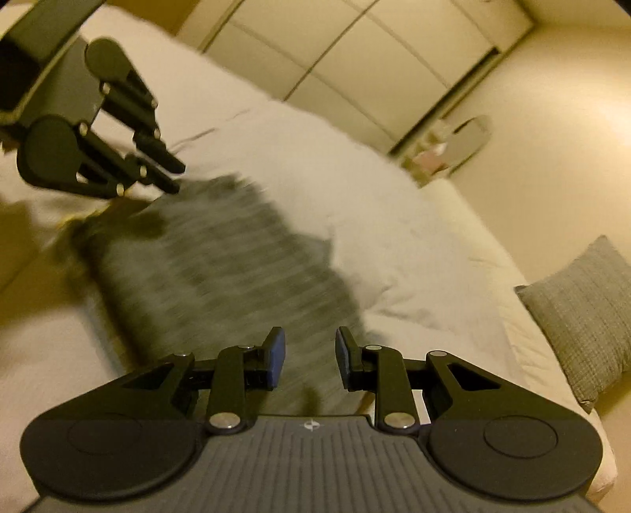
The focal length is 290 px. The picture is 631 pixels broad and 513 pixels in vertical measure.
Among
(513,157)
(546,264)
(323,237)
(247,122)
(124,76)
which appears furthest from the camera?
(513,157)

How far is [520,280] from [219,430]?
981 mm

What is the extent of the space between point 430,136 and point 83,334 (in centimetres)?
212.1

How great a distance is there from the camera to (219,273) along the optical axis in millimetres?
234

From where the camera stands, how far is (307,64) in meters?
1.633

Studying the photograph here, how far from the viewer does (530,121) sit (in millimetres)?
1094

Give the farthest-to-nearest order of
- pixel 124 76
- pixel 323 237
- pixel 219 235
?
pixel 323 237, pixel 219 235, pixel 124 76

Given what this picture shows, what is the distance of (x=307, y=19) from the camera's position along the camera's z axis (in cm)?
141.9

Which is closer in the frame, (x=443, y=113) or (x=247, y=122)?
(x=247, y=122)

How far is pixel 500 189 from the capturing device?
1.144 meters

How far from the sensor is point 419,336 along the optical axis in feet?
1.279

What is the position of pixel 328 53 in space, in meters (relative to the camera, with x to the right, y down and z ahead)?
(0.117, -1.449, 1.582)

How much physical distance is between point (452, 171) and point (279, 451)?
178.0 centimetres

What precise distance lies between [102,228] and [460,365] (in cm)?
26.3

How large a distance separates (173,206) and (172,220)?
20 mm

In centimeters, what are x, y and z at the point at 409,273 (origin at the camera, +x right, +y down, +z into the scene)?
(17.9, 1.2, 50.4)

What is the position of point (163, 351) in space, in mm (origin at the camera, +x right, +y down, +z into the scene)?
(-99, 56, 169)

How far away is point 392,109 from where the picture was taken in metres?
1.825

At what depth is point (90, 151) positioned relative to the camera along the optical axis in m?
0.132

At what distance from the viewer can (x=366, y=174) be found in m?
0.749

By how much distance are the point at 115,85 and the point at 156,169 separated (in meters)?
0.079

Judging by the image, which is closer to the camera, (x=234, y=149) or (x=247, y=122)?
(x=234, y=149)
